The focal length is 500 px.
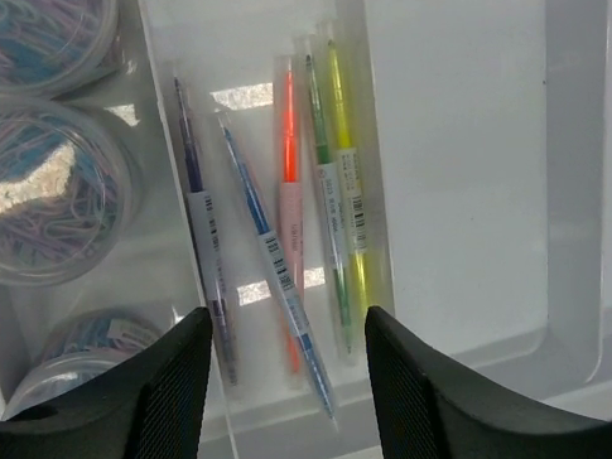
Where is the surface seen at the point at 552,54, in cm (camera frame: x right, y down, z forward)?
(11.8, -8.4, 24.1)

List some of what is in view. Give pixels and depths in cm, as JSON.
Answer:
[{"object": "thin pens", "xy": [290, 188], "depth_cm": 22.1}, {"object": "tray", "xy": [587, 188], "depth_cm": 24.2}, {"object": "jars", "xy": [25, 188], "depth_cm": 15.5}]

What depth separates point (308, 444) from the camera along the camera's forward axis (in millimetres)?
232

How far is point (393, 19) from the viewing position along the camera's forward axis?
0.220m

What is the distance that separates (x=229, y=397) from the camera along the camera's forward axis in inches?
9.29

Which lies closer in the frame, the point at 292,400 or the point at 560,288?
the point at 292,400

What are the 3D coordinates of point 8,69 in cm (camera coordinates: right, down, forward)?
(-8.9, -4.8, 14.7)

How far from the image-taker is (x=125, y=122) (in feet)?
0.656

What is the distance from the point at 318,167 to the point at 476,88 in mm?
87

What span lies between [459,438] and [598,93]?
21.6 cm

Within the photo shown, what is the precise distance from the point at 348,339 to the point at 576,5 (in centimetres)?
18.6

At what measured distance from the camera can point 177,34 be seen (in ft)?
0.651

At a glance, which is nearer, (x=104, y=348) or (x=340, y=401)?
(x=104, y=348)

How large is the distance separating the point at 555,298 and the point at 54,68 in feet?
0.853

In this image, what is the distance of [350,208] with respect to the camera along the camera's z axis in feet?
0.740

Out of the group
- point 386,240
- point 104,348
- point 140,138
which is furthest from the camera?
point 386,240

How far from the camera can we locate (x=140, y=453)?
7.5 centimetres

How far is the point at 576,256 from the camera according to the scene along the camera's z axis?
0.256 m
